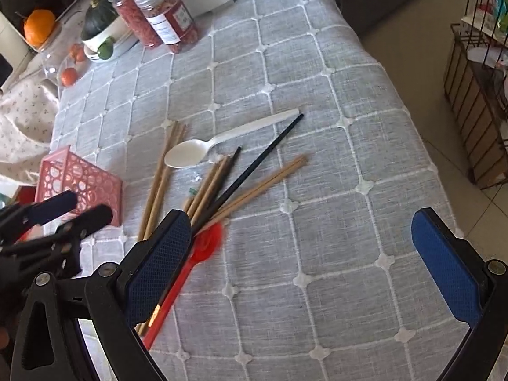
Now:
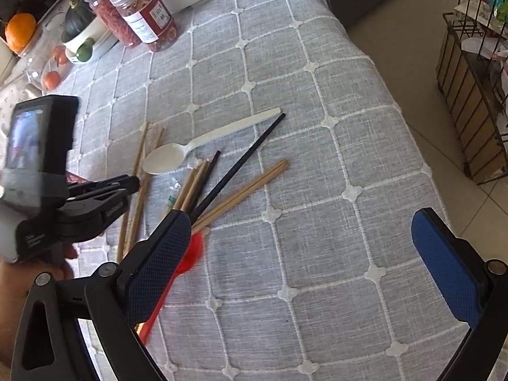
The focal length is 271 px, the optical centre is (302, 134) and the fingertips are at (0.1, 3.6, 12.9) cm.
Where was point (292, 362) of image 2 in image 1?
[304, 347]
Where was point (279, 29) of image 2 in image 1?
[297, 36]
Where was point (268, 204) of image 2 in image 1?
[286, 197]
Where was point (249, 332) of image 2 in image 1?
[263, 319]
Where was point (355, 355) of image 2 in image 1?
[365, 340]
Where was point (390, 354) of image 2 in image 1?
[397, 340]
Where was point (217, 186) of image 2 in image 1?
[237, 180]
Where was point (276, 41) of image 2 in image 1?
[294, 47]
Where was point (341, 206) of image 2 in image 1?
[354, 199]
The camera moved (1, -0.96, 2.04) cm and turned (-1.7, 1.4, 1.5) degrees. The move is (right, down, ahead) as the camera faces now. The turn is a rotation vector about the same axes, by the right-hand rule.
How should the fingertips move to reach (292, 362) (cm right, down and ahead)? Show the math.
In image 1: (304, 347)
Lens distortion: too large to triangulate
Depth by eye ~ 16.2 cm
Right of the camera ~ -0.8 cm
Down from the camera ~ 18.4 cm
From the fingertips = (right, down, depth) - fingertips = (-0.8, 18.4, 16.2) - (0.1, 3.6, 12.9) = (-0.9, 14.8, 3.3) cm
Between the fingers? no
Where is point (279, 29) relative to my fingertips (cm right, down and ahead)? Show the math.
In image 1: (297, 36)
Lens distortion: small
With the camera's turn undone = (297, 36) rotated by (1.7, -1.4, -1.5) degrees = (288, 27)
Shift in x = 288 - 279 = 9 px, too small to triangulate
Depth by eye ~ 31.3 cm
Right of the camera ~ -2.8 cm
Down from the camera ~ -12.8 cm
From the fingertips = (right, down, depth) - fingertips = (-2.8, -12.8, 31.3) - (0.1, 3.6, 12.9) = (-2.9, -16.4, 18.4) cm
Between the fingers? no
